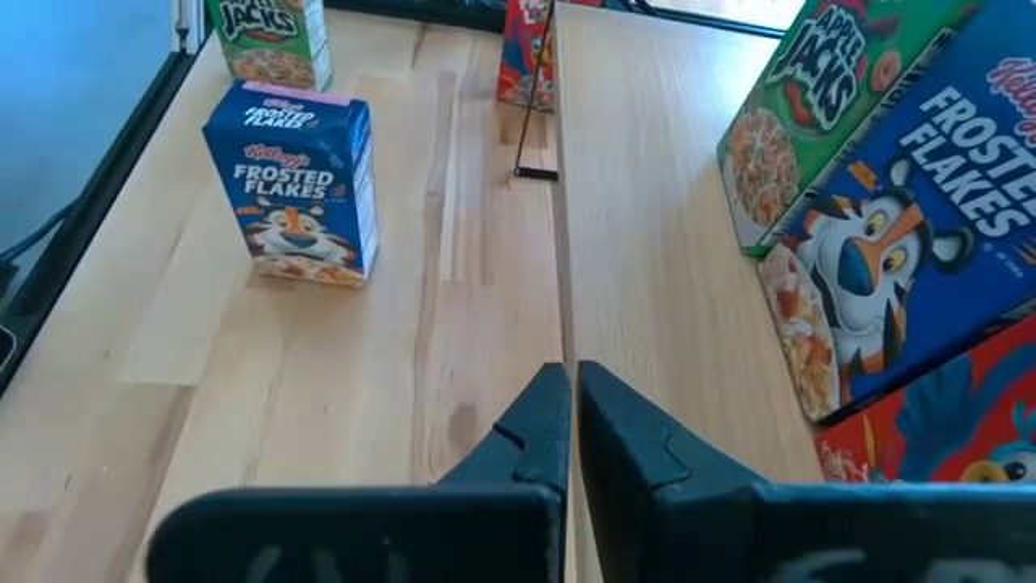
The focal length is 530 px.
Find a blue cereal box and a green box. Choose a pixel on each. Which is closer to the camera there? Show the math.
Blue cereal box: pixel (285, 135), depth ≈ 26.1 cm
Green box: pixel (271, 31), depth ≈ 40.5 cm
Compare the depths: 26.1 < 40.5
Closer: blue cereal box
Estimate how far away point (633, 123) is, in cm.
27.1
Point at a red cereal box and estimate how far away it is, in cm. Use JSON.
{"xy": [515, 54], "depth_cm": 46.6}
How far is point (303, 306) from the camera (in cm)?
34.4
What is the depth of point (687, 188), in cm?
24.9
